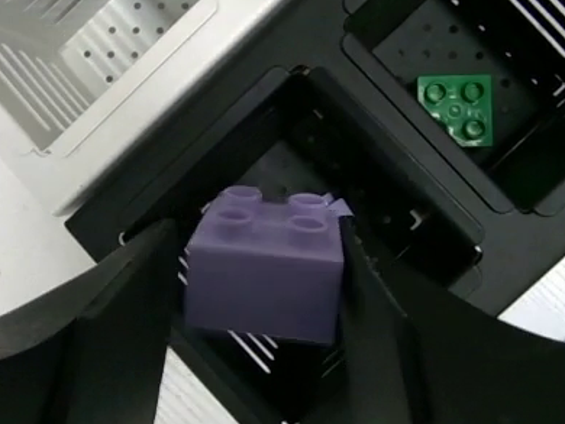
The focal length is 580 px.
Operator: In a re-render with exponential distance fog, which would show weaker contrast, the green brick at (455, 100) or the lavender brick at (265, 261)?
Robot: The green brick
Operator: To make space for a caption beside the green brick at (455, 100), away from the lavender brick at (265, 261), should the image be padded on the right or left edge?
Robot: Right
Operator: If the lavender brick at (265, 261) were turned to face the green brick at (455, 100), would it be facing to the right or left in the photo?
Robot: Right
Operator: Is it correct to say that the green brick at (455, 100) sits farther from the camera than the lavender brick at (265, 261)?
Robot: Yes
